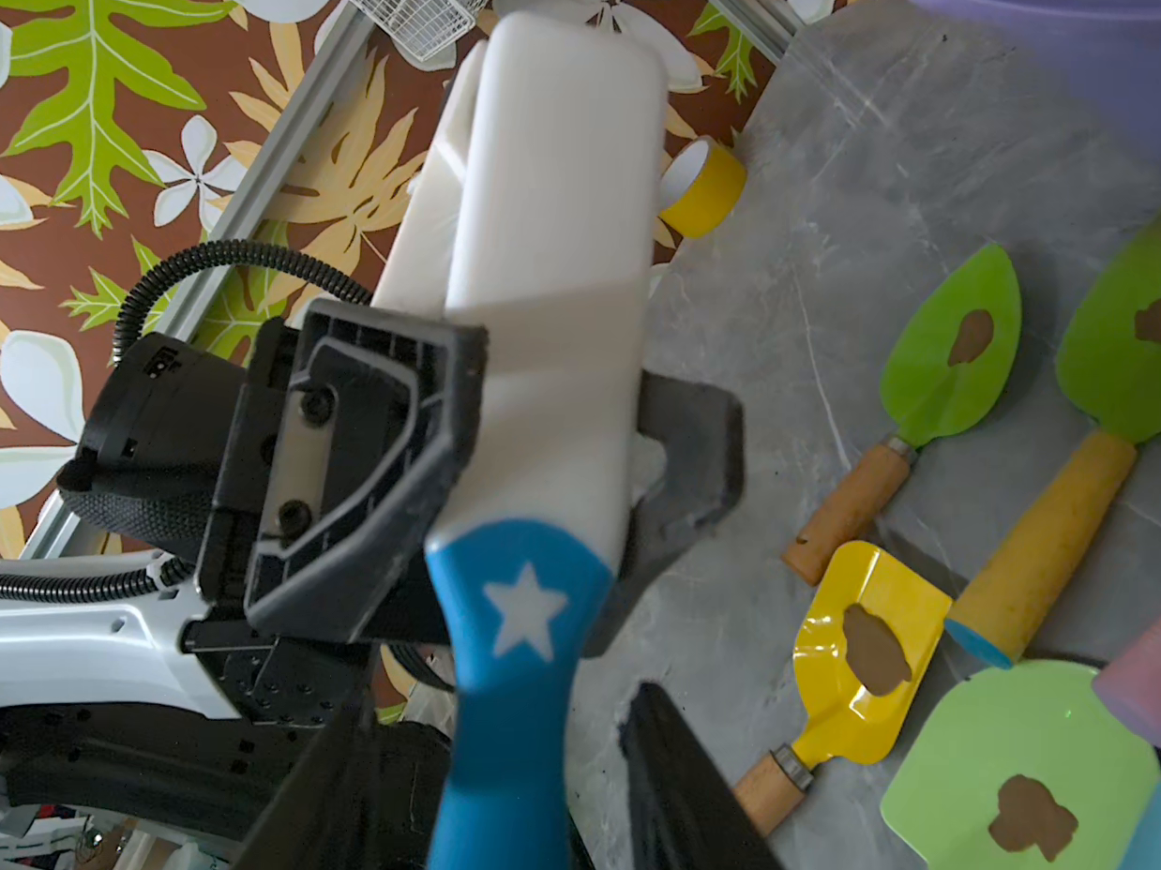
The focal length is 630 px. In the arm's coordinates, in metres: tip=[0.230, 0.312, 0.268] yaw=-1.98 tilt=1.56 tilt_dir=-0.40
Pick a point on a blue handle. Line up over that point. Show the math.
Blue handle: at (520, 581)
Where the gripper would land: (498, 719)
Offset right in the picture ≈ 0.016 m
Offset up in the picture ≈ 0.009 m
Picture right, in the arm's axes = (cos(yaw), sin(yaw)) = (cos(-1.98), sin(-1.98)) = (-0.398, -0.917)
Picture up, in the arm's axes = (-sin(yaw), cos(yaw)) = (0.917, -0.398)
Move = offset right × picture right + offset up × picture up = 0.016 × (-0.398, -0.917) + 0.009 × (0.917, -0.398) = (0.002, -0.018) m
New position = tip + move = (0.230, 0.312) + (0.002, -0.018) = (0.232, 0.294) m
Length of the move = √(0.002² + (-0.018)²) = 0.018 m
Already lined up (within 0.02 m)? 0.018 < 0.02, so yes
